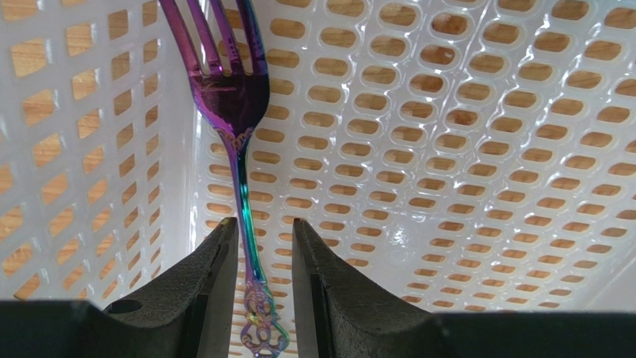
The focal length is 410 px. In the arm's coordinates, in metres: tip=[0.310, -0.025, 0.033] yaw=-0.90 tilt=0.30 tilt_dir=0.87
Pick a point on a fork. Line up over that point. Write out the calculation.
Fork: at (231, 93)
Spot straight below the gripper: (269, 189)
Offset right in the image ≈ -0.013 m
Offset up in the image ≈ 0.047 m
Image right, in the arm's axes = (cos(yaw), sin(yaw)) = (cos(-0.90), sin(-0.90)) = (0.622, -0.783)
Image up, in the arm's axes = (-sin(yaw), cos(yaw)) = (0.783, 0.622)
Move = offset right · image right + offset up · image up = -0.013 · (0.622, -0.783) + 0.047 · (0.783, 0.622) = (0.029, 0.039) m
Target = tip + move = (0.310, -0.025) + (0.029, 0.039) = (0.339, 0.014) m
Distance to move = √(0.029² + 0.039²) = 0.049 m
Lined up before moving (within 0.02 m)? 0.049 ≥ 0.02, so no
